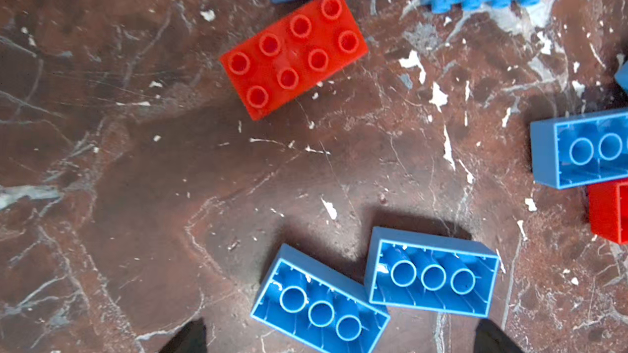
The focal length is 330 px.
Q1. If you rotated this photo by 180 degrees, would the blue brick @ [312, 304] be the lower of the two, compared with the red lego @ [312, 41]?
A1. no

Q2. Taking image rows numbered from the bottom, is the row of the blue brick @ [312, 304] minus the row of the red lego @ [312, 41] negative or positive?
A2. negative

